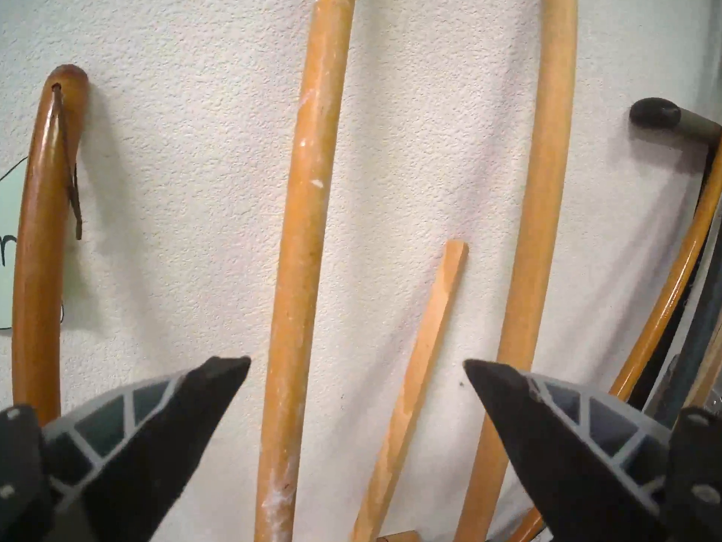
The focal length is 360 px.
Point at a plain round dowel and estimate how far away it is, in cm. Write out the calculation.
Pixel: (322, 81)
Endpoints: (278, 266), (319, 271)
Size in pixels = √((319 - 278)² + (271 - 266)²) = 41 px
Real size ≈ 2.3 cm
Distance = focal length · real size / size in pixels = 360 · 2.3 / 41 = 20.2 cm
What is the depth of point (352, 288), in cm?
36.4
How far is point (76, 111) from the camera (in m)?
0.217
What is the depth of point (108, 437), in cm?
6.9
